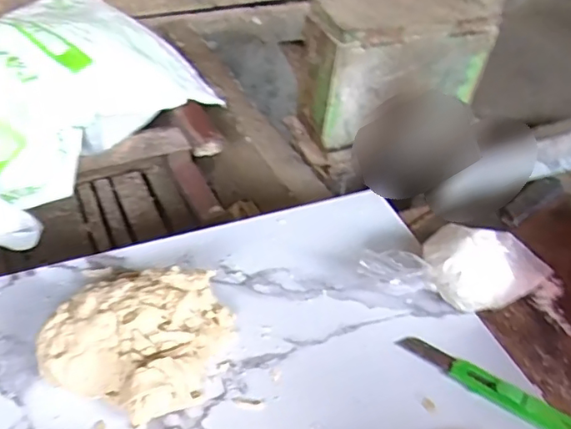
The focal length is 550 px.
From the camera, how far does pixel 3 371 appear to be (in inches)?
19.15

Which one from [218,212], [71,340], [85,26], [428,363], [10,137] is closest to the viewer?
[71,340]

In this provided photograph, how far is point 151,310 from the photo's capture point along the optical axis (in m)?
0.474

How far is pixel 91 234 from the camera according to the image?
113.4 centimetres

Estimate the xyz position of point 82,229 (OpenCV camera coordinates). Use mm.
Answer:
(-406, 29, 1118)

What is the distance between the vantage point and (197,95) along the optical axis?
1.111 meters

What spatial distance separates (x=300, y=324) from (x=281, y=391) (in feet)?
0.248

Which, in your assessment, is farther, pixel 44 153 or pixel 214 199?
pixel 214 199

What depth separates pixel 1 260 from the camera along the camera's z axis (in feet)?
3.378

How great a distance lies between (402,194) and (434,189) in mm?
70

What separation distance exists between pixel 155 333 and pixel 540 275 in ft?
1.399

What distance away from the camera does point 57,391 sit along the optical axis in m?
0.474

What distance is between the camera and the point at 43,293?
0.548 m

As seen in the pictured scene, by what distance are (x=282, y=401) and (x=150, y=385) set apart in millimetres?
119

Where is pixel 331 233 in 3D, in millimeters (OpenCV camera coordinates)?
(54, 22, 641)

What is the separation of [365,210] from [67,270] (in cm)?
34.3

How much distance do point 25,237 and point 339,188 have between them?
0.552m

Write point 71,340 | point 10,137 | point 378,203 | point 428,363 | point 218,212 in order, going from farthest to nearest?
point 218,212, point 10,137, point 378,203, point 428,363, point 71,340

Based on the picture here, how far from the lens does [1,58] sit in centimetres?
90.2

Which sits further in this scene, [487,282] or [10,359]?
[487,282]

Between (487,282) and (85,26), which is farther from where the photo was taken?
(85,26)

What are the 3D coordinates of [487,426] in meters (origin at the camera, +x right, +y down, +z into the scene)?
(0.173, 0.182, 0.469)

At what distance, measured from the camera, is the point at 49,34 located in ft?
3.127
